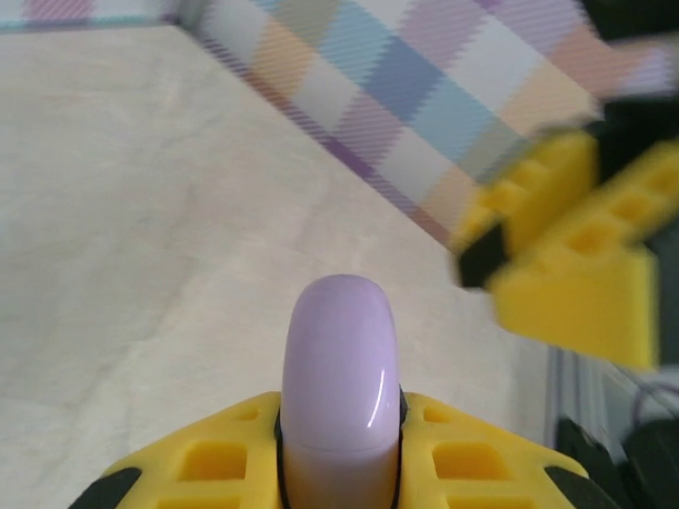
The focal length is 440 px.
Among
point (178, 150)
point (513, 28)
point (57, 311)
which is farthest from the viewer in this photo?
point (513, 28)

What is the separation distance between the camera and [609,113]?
0.507 ft

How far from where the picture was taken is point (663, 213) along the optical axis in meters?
0.100

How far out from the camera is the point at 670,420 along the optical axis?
36.1 centimetres

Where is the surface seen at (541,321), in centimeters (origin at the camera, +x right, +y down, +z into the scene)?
(5.4, 1.8, 11.6)

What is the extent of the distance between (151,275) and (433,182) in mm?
452

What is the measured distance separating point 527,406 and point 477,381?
7.3cm

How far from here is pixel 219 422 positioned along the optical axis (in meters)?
0.076

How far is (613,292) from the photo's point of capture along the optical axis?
102mm

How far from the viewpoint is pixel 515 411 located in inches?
18.56

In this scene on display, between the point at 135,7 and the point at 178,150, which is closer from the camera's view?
the point at 178,150

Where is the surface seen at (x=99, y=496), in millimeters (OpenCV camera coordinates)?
(-31, 31, 56)

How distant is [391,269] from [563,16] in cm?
36.3

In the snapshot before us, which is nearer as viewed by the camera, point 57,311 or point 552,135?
point 552,135

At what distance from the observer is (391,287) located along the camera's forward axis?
50.1 cm

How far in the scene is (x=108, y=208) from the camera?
36.9 cm

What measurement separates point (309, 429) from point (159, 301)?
30.5 centimetres

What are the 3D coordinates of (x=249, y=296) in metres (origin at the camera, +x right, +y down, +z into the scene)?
(-0.080, 0.037, 0.388)

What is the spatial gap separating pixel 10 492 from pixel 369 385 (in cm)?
25.7

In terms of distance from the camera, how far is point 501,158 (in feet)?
2.012

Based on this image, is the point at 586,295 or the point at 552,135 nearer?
the point at 586,295

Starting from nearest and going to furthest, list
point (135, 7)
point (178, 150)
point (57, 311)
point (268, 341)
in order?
point (57, 311) → point (268, 341) → point (178, 150) → point (135, 7)

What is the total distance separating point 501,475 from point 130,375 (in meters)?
0.283
